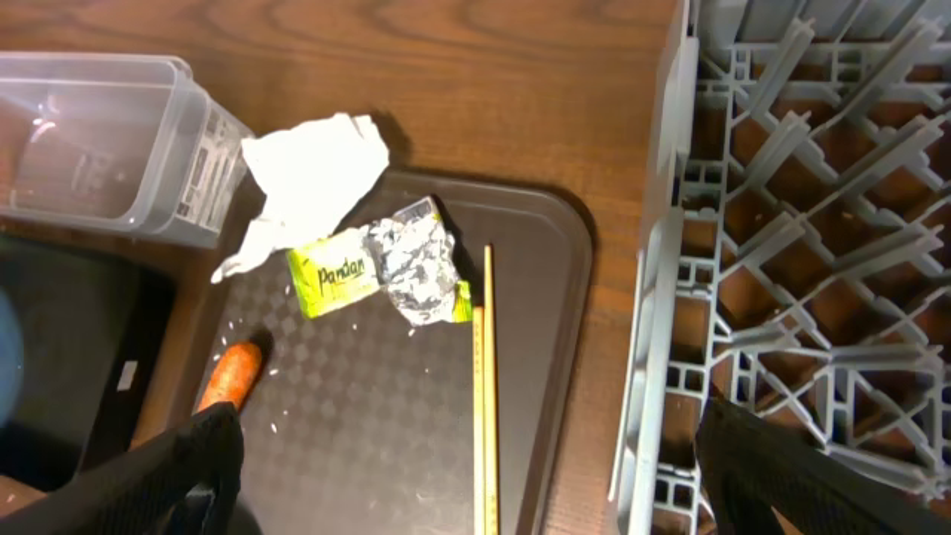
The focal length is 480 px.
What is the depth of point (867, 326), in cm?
28.3
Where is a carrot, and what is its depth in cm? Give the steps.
Location: (239, 366)
Edges: (215, 372), (249, 389)
Span in the image = √((249 − 215)² + (389 − 372)²) = 38 px
Physical span ≈ 2.9 cm
Depth = focal length × physical span ÷ span in the image = 480 × 2.9 ÷ 38 = 36.6 cm
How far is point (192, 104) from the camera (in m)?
0.357
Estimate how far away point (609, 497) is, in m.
0.281
